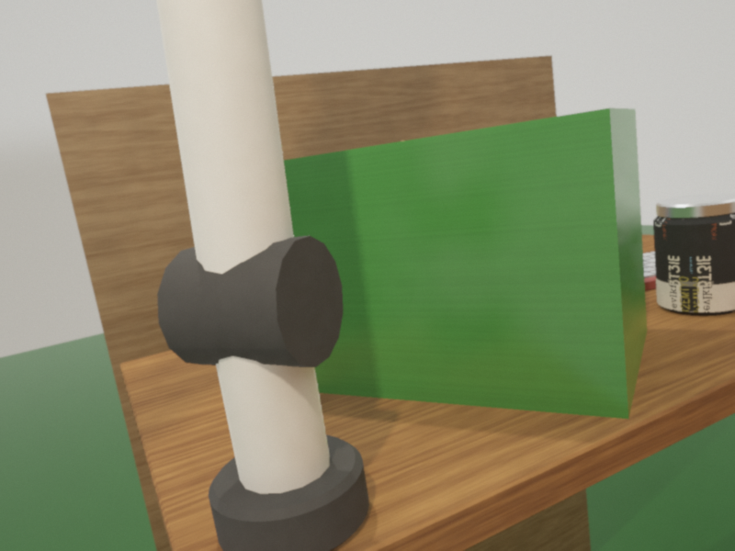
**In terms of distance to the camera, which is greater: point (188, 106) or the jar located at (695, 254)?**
The jar located at (695, 254) sits farther back.

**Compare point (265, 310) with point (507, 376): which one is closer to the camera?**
Looks like point (265, 310).

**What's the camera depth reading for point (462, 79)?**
111.0 centimeters from the camera.

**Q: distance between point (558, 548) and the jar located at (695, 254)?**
About 103.2 centimeters, straight-line.

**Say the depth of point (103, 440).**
Approximately 254.7 centimeters.

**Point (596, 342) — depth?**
Looks like 42.0 centimeters.

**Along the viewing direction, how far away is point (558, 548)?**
Maybe 137.4 centimeters.

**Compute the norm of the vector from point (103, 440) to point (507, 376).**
Roughly 252.4 centimeters in a straight line.

